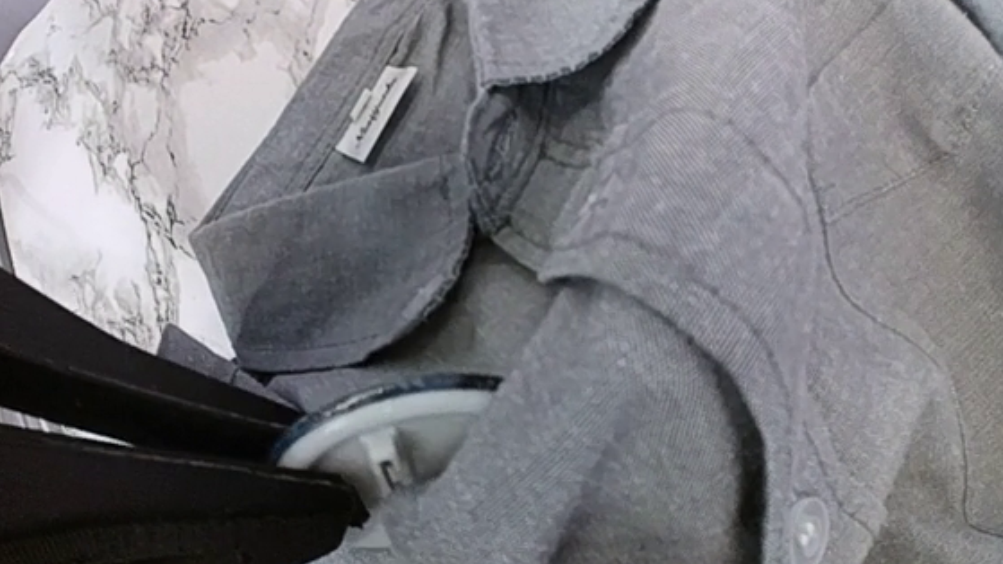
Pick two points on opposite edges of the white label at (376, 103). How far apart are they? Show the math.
True size ≈ 3.1 cm
Endpoints: (347, 155), (397, 69)
Size in pixels = √((397 − 347)² + (155 − 69)²) = 99 px
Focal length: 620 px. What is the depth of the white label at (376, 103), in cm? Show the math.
Distance from the camera = focal length × true size / size in pixels = 620 × 3.1 / 99 = 19.4 cm
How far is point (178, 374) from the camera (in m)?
0.072
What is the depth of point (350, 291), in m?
0.154
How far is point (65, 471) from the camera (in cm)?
5.1
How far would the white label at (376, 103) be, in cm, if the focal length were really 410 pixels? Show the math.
Distance from the camera = focal length × true size / size in pixels = 410 × 3.1 / 99 = 12.8 cm
